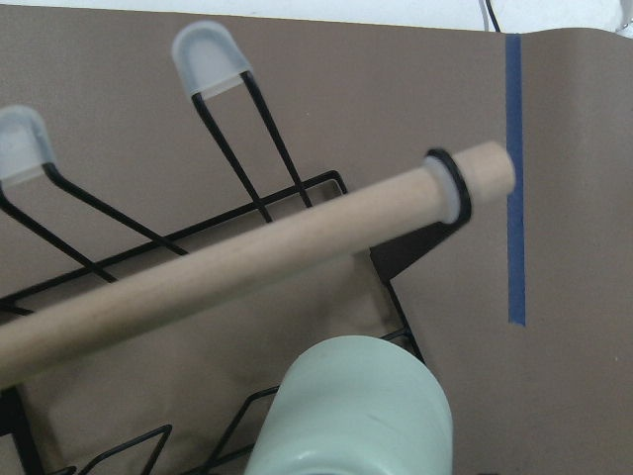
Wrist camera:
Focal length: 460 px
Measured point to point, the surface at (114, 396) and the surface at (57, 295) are 7.1 centimeters apart.
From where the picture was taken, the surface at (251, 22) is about 31.7 centimeters away.
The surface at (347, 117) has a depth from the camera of 30.3 centimeters.
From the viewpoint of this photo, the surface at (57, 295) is 28.3 centimeters away.
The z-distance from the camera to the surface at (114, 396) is 27.1 centimeters.
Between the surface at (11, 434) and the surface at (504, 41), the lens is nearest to the surface at (11, 434).
